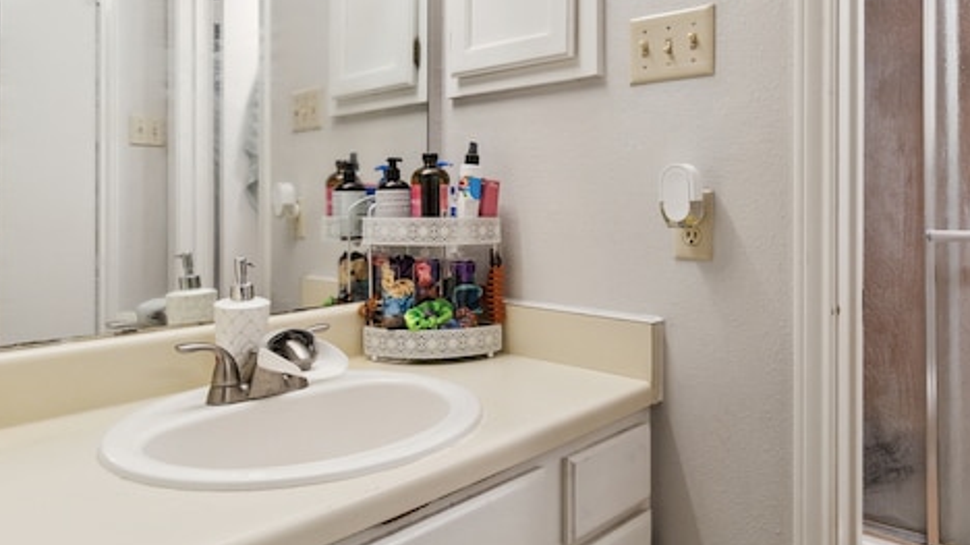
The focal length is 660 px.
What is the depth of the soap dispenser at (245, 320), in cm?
91.6
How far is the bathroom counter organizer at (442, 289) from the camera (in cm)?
117.0
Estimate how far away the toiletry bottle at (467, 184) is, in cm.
118.8
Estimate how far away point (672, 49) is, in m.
1.024
